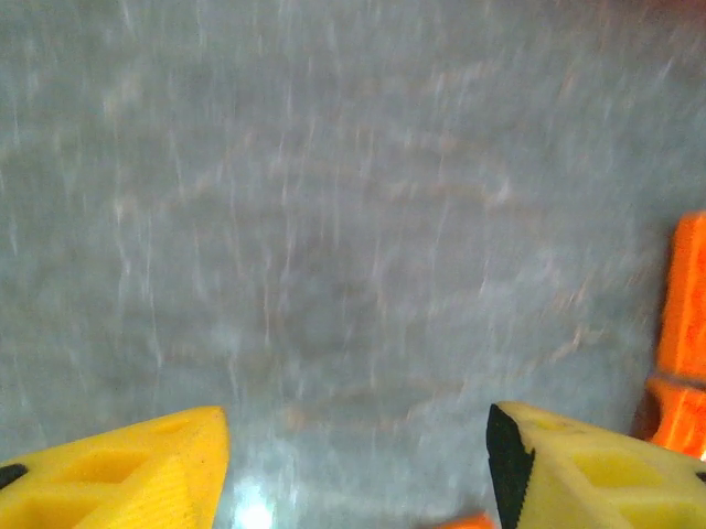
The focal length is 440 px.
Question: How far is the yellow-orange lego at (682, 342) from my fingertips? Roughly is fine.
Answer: The yellow-orange lego at (682, 342) sits 16 centimetres from the gripper's fingertips.

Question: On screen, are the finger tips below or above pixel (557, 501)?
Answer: In the camera image, the finger tips are above pixel (557, 501).

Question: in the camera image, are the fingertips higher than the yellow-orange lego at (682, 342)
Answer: No.

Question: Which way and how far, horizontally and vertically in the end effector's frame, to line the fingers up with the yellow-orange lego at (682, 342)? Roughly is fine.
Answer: The alignment correction needed for the yellow-orange lego at (682, 342) in the end effector's frame is 13 centimetres right and 3 centimetres down.

